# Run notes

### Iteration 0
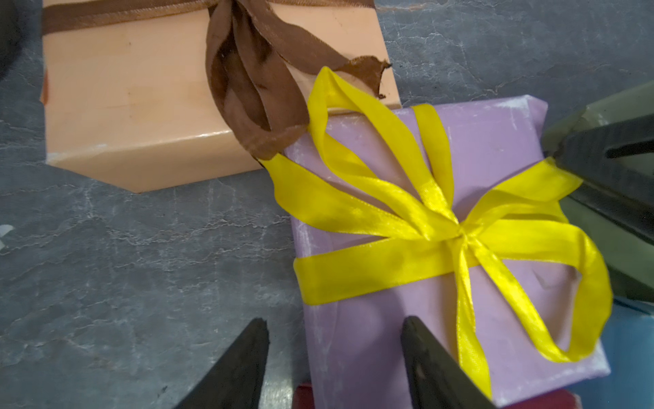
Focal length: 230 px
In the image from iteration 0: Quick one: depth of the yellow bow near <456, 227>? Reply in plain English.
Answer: Maybe 9.5 centimeters.
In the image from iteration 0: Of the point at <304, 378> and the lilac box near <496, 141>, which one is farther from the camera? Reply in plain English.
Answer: The point at <304, 378>, by depth.

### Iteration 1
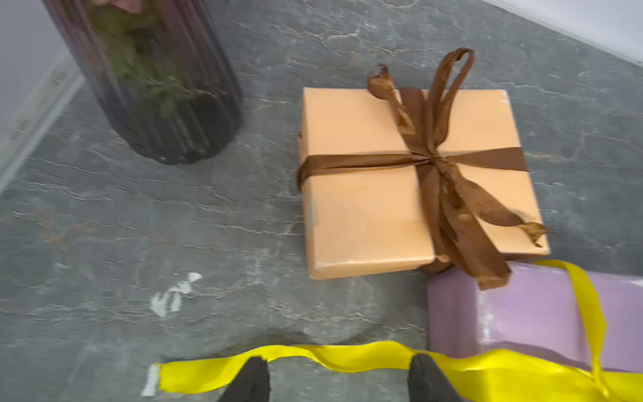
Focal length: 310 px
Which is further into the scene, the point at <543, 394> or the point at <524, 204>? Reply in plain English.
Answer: Looks like the point at <524, 204>.
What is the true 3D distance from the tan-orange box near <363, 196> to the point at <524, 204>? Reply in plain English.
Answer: About 12.1 centimeters.
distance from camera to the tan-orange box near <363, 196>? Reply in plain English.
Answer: That's 21.1 centimeters.
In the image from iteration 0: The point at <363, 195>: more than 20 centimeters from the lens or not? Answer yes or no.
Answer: no
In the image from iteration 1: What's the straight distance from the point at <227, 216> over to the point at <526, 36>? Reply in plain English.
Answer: Looks like 40.7 centimeters.
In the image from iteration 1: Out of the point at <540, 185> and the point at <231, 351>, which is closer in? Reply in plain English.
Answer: The point at <231, 351> is in front.
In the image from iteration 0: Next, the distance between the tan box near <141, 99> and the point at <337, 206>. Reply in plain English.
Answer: I'd say 10.5 centimeters.
